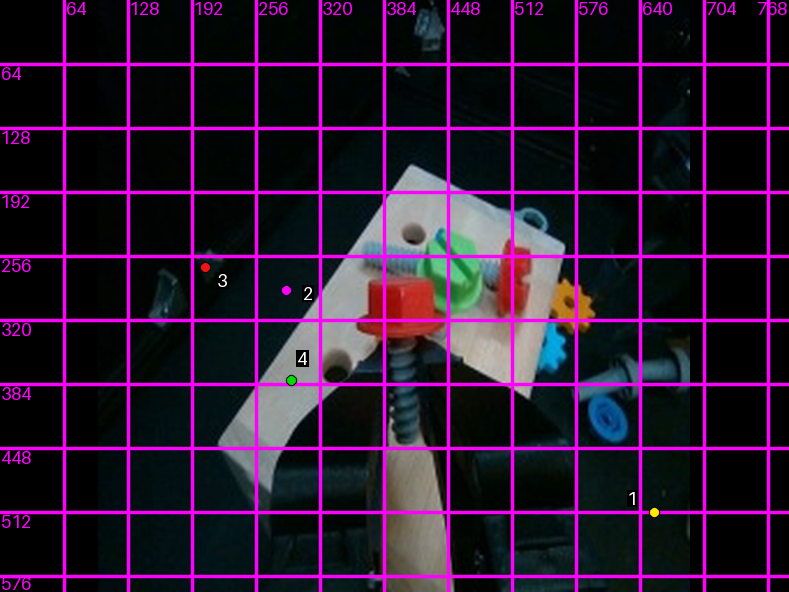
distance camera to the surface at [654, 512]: 0.259 metres
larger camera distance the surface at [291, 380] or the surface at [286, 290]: the surface at [286, 290]
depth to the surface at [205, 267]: 0.320 metres
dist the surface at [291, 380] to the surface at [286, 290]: 0.180 metres
